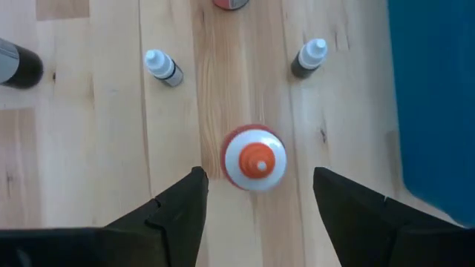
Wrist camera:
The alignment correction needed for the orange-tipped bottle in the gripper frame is 0.2 inches to the left and 0.6 inches up.
